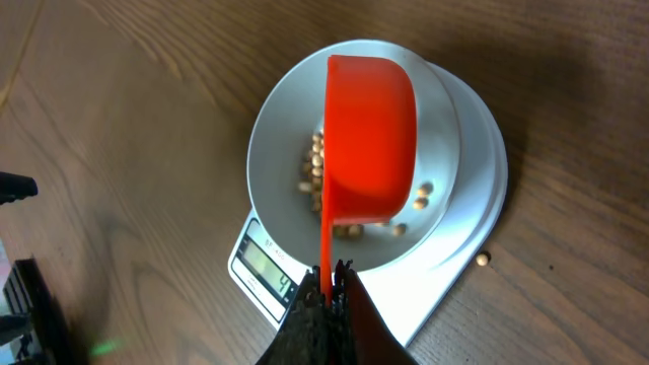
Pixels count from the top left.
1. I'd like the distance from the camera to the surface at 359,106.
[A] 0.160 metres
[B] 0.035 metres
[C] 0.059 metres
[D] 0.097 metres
[D]
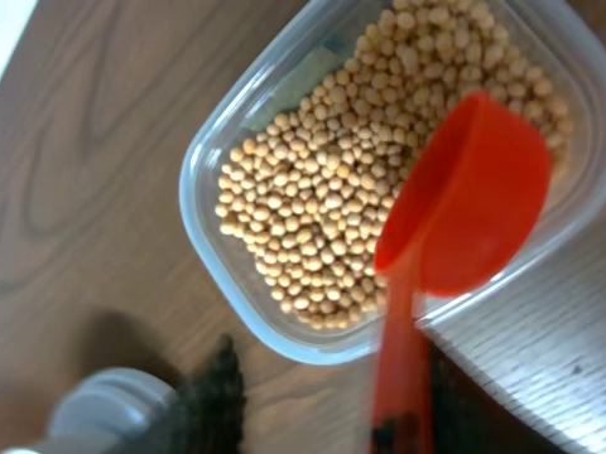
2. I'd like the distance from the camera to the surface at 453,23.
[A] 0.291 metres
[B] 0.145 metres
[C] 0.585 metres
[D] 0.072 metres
[B]
